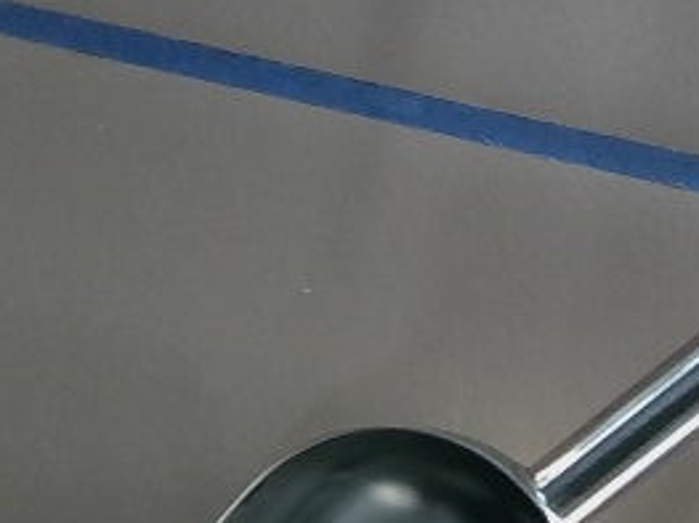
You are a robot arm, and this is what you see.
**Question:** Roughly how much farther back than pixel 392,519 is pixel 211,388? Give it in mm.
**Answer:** 51 mm.

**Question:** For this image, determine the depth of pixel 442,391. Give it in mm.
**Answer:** 335 mm.

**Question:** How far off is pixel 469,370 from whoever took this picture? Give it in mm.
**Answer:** 334 mm.

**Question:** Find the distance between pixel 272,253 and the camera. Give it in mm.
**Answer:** 350 mm.

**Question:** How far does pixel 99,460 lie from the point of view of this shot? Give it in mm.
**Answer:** 351 mm.

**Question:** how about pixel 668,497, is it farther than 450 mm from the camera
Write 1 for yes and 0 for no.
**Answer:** 0

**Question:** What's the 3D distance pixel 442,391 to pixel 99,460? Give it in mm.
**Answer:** 96 mm.

